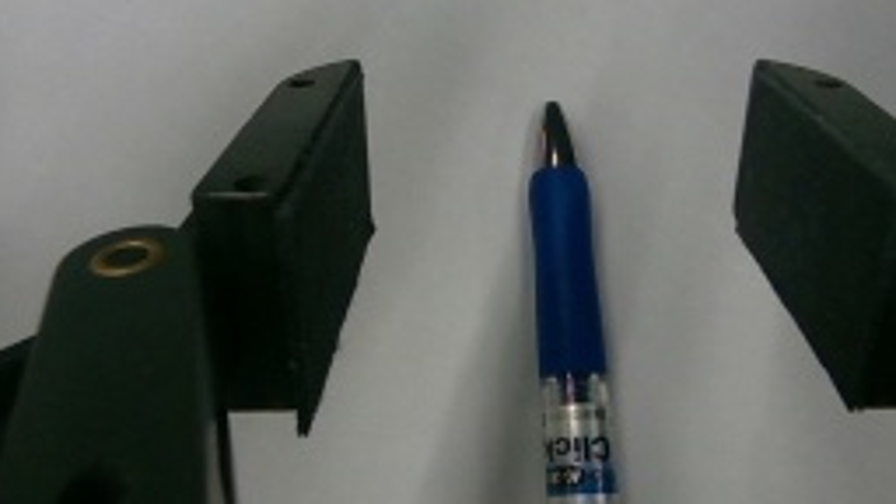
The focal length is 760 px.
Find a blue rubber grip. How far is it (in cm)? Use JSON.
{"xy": [568, 306], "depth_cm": 13.3}
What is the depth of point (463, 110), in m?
0.159
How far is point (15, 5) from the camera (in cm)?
16.7
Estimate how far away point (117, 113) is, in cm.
15.6
